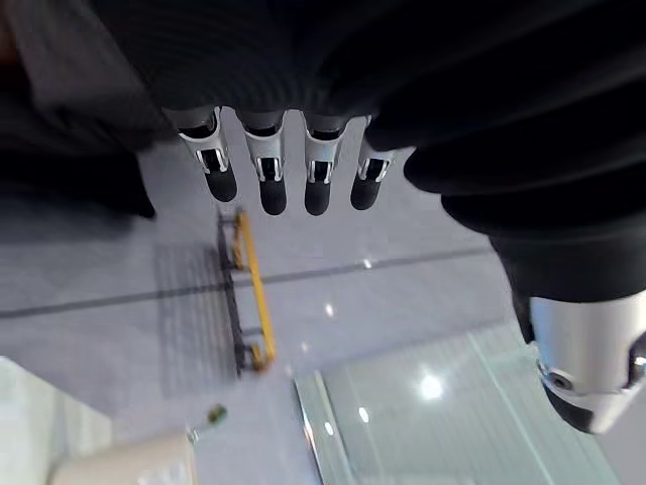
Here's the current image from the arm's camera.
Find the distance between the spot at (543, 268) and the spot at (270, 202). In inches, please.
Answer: About 5.9 inches.
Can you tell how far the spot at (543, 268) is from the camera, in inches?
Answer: About 5.6 inches.
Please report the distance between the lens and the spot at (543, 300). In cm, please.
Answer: About 16.1 centimeters.
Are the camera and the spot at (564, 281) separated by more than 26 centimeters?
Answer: No.
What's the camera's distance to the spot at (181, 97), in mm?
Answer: About 70 millimeters.
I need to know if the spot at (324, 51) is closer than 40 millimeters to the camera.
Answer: No.
